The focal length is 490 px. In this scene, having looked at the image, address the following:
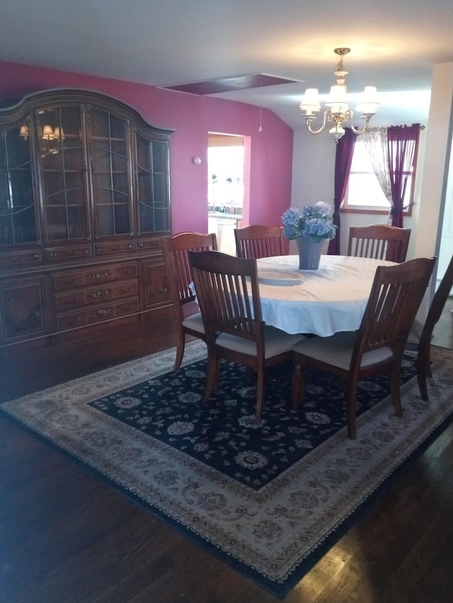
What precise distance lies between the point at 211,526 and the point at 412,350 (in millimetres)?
2601

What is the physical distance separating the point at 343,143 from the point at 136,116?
9.92 ft

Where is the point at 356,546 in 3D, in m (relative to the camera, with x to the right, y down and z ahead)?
(0.52, 0.97, 1.94)

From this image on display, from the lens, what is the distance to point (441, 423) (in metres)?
2.90

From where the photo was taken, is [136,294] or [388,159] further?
[388,159]

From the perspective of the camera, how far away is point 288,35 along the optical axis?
3.04m

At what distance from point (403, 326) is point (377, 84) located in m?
2.84

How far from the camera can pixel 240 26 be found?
9.40 ft

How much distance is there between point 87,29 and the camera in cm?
297

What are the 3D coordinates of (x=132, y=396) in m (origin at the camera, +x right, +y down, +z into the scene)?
(-0.62, 0.62, 3.21)

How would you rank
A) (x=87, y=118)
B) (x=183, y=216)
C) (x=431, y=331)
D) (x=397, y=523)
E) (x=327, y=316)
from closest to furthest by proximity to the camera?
(x=397, y=523)
(x=327, y=316)
(x=431, y=331)
(x=87, y=118)
(x=183, y=216)

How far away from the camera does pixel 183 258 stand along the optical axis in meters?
3.58

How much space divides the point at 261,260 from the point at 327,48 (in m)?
1.54

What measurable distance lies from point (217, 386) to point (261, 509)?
3.84ft

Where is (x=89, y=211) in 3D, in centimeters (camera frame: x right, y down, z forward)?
(-119, -78, 425)

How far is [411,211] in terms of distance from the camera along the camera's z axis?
6.02m

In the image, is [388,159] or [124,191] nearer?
[124,191]

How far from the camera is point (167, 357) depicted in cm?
390

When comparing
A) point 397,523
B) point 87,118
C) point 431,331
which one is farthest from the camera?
point 87,118

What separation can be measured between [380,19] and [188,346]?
8.86 feet

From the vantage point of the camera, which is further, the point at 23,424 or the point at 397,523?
the point at 23,424

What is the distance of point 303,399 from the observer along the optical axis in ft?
10.3

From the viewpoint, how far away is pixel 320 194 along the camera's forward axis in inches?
265
